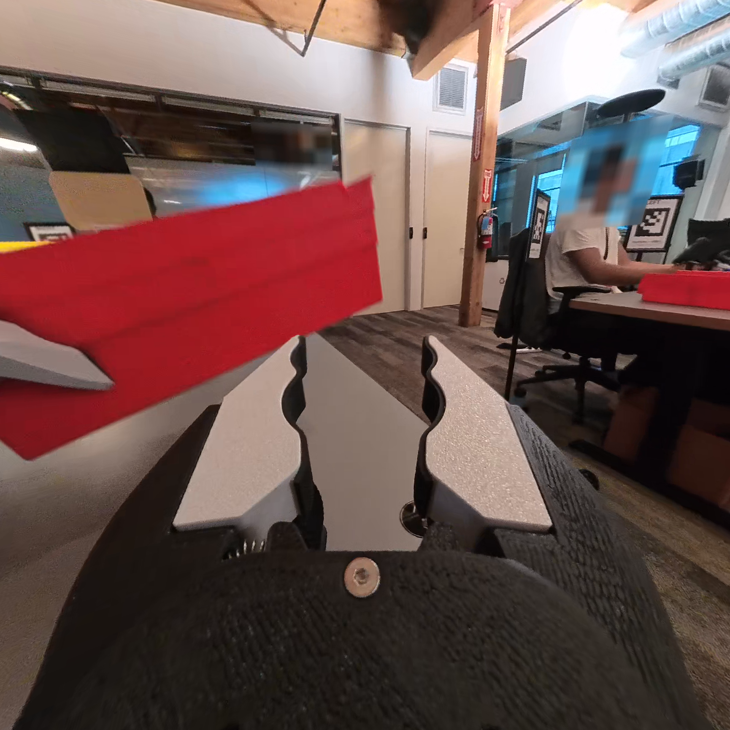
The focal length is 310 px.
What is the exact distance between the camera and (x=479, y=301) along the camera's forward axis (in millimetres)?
3568

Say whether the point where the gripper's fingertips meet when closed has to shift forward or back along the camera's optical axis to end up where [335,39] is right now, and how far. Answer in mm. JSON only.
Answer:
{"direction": "forward", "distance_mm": 3180}

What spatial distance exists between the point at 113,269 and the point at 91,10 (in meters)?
4.448

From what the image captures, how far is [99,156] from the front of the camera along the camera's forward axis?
1.317 meters

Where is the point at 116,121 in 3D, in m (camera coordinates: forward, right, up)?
(2.992, -2.431, 2.383)

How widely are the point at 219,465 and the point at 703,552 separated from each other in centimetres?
145.7

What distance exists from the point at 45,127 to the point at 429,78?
426.9cm

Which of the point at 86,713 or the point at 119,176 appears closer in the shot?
the point at 86,713

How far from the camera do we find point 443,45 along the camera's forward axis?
3.249 meters

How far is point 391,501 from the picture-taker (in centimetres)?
24.2

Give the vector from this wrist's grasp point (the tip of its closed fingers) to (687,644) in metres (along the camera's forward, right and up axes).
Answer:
(0.561, 0.752, -0.665)

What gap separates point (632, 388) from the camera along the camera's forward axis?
1.303 m

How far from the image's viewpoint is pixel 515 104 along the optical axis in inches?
159.68

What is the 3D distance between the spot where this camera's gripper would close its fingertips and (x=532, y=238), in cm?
159.4

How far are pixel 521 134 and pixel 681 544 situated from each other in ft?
17.378

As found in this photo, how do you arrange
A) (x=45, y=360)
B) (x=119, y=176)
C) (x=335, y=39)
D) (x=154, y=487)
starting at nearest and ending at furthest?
(x=154, y=487)
(x=45, y=360)
(x=119, y=176)
(x=335, y=39)

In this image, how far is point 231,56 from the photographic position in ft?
10.072

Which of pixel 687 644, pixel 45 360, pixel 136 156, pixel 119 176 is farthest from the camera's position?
pixel 136 156

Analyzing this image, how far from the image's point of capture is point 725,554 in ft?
2.991

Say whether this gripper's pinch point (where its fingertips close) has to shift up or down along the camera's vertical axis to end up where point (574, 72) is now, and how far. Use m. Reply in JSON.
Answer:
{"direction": "up", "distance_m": 3.261}

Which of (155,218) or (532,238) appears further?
(532,238)

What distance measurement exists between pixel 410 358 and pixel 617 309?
1680 millimetres

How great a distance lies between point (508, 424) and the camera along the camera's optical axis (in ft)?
0.279

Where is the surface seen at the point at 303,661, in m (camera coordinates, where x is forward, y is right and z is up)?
(0.042, -0.008, -0.040)

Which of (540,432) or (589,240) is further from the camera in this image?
(589,240)

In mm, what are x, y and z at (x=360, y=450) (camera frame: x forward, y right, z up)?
(306, -4, -86)

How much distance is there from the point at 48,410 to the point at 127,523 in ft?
0.538
